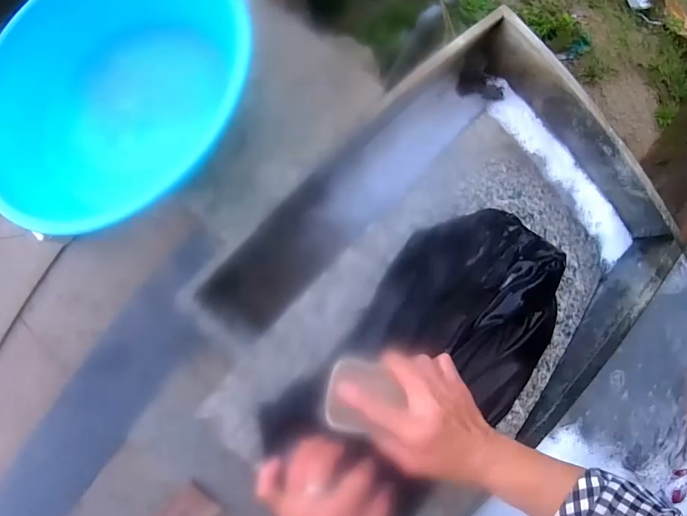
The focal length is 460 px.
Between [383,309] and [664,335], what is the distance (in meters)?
0.419

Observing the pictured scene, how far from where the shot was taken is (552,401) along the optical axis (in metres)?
0.510

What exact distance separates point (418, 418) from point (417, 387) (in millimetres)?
28

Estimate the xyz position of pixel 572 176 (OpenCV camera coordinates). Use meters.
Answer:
(0.330, -0.129, 0.605)

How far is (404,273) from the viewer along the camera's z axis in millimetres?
479

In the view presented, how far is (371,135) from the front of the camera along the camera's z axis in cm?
61.1

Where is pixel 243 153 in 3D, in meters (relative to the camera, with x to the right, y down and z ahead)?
(-0.133, -0.143, 0.596)

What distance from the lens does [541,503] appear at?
1.080 ft

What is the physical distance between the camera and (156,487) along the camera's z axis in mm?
1100

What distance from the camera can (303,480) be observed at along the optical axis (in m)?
0.368

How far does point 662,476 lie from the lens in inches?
19.99

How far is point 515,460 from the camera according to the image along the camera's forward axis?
1.145ft

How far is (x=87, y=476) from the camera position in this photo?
1112mm

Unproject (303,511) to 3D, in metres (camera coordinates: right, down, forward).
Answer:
(-0.037, 0.223, 0.361)
